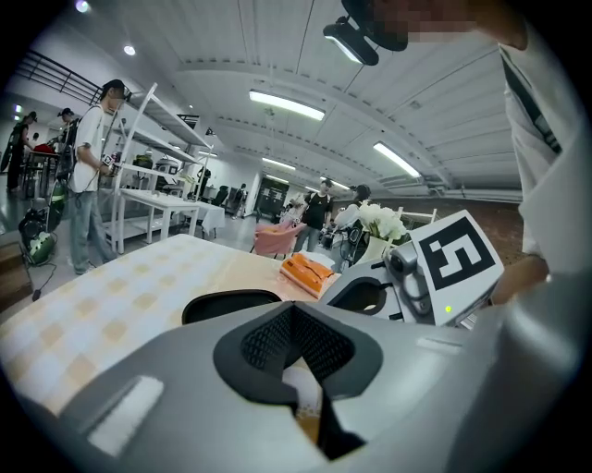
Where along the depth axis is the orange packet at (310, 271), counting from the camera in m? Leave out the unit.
0.38
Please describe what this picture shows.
A grey gripper with dark, textured jaws is seen above a table with a checked cloth, an orange packet and white flowers nearby, while several people stand in a large indoor space with white shelving in the background.
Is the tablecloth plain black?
No, it is not.
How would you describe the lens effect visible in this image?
The image shows strong fisheye distortion, with curved lines and darkened corners.
